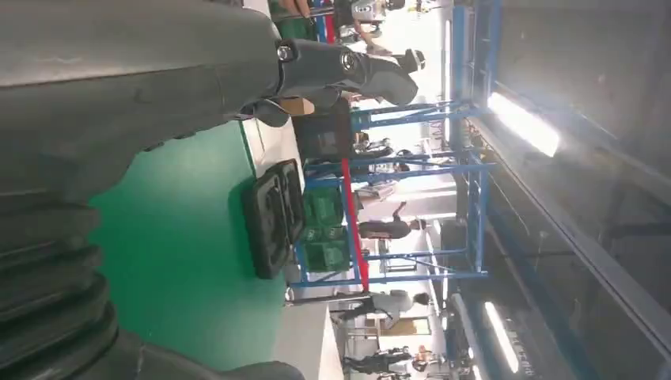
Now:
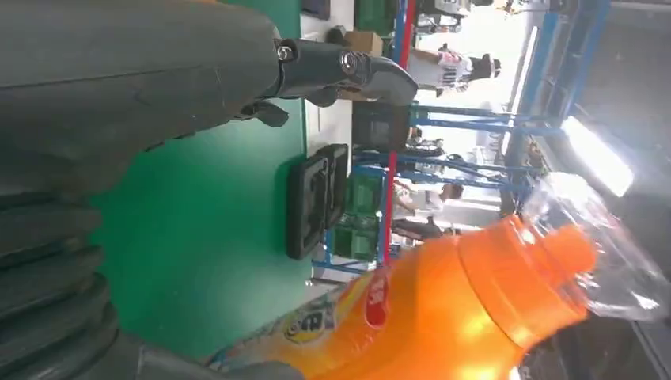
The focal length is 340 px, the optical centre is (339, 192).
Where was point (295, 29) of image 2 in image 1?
hidden
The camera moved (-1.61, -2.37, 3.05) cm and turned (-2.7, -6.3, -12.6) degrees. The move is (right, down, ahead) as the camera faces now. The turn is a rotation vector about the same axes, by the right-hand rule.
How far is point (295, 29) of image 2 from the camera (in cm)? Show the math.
In image 1: hidden, so can't triangulate
Depth ≈ 73.0 cm
